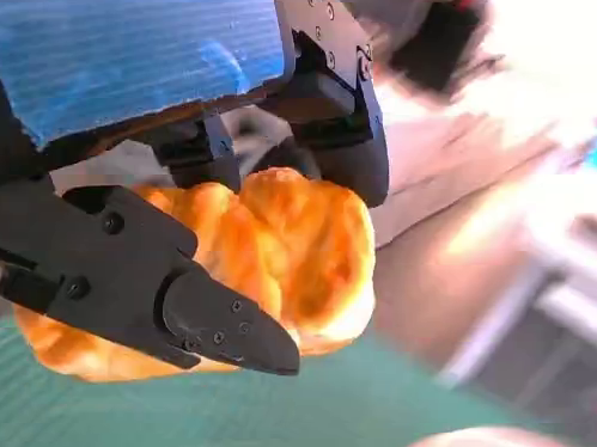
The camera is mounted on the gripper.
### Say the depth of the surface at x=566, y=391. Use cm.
~115.5 centimetres.

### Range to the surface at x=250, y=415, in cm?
~31.6 centimetres.

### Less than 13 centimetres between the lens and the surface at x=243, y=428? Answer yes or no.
No.

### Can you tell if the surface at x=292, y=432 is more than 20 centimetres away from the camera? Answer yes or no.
Yes.

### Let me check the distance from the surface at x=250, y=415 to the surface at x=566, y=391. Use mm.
~1124 millimetres.

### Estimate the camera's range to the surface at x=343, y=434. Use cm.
~33.2 centimetres.

